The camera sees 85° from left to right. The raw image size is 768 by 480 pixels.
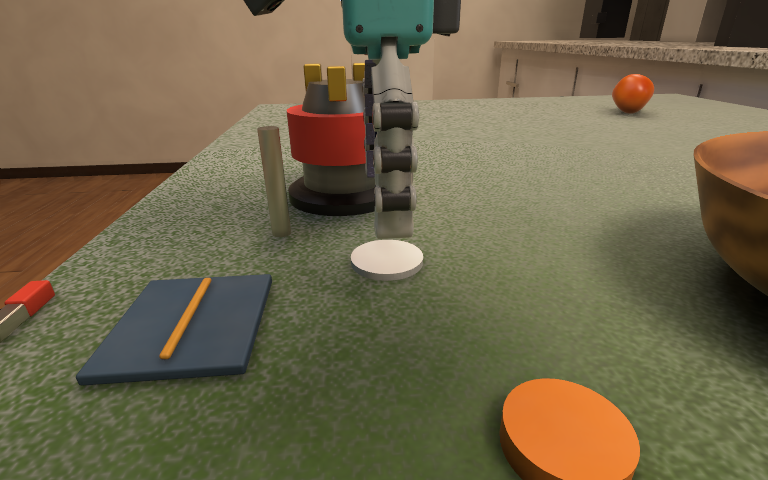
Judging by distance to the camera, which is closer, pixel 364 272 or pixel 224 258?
pixel 364 272

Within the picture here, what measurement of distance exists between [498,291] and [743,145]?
25.7 centimetres

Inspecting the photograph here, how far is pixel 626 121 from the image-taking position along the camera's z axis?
88.4cm

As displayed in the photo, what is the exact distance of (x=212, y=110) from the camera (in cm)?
305.5

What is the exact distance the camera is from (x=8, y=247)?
2099mm

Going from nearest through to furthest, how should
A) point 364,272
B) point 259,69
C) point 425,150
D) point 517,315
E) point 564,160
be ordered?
point 517,315, point 364,272, point 564,160, point 425,150, point 259,69

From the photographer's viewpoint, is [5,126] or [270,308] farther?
[5,126]

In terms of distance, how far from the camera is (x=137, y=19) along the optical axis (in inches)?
109.03

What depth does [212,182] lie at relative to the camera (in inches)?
21.64

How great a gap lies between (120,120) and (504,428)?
3582 mm

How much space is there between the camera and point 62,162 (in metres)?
3.125

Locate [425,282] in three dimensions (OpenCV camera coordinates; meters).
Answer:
(0.032, 0.033, 0.321)

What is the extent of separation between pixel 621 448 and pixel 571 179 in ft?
1.397

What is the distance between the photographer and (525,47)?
2.448 meters

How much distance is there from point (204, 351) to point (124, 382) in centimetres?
4.3

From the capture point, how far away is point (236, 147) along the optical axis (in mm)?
722

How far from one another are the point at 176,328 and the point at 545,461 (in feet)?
0.698

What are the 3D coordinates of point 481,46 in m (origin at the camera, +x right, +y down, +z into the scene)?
(0.702, -1.394, 3.020)

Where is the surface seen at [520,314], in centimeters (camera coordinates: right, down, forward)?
(9.2, 5.0, 28.3)

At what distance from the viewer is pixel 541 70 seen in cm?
237.0

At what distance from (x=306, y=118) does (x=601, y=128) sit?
65.8 cm

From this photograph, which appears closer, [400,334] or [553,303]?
[400,334]

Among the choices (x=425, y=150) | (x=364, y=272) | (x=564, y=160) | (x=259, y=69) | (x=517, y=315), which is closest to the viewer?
(x=517, y=315)
